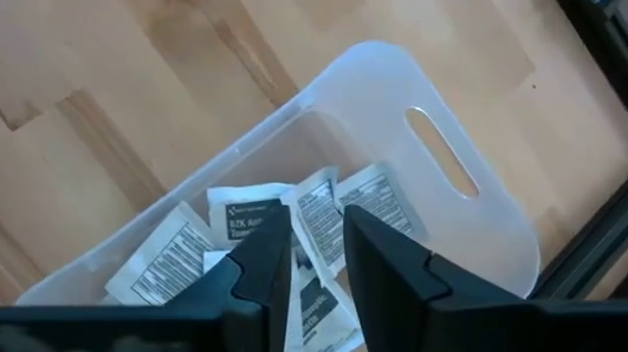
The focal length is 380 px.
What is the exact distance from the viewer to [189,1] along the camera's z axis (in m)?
0.221

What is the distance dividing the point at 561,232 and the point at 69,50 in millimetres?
349

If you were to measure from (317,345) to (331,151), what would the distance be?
0.367 feet

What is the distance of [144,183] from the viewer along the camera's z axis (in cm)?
21.1

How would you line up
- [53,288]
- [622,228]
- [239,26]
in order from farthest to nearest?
[622,228]
[239,26]
[53,288]

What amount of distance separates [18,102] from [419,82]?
8.09 inches

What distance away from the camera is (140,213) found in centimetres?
21.0

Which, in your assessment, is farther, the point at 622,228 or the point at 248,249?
the point at 622,228

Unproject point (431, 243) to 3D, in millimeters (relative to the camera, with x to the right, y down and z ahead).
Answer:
(74, 43, 253)

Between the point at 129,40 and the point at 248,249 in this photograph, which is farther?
the point at 129,40

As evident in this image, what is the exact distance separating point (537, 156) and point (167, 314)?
31.4 cm

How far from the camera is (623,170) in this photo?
0.316 metres

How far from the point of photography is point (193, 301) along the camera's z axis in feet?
0.191

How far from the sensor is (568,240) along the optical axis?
0.977 ft

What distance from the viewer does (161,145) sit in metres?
0.215

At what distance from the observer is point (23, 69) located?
7.64 inches

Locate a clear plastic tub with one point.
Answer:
[468, 206]

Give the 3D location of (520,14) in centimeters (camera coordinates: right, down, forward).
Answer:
(15.4, -12.1, 29.2)
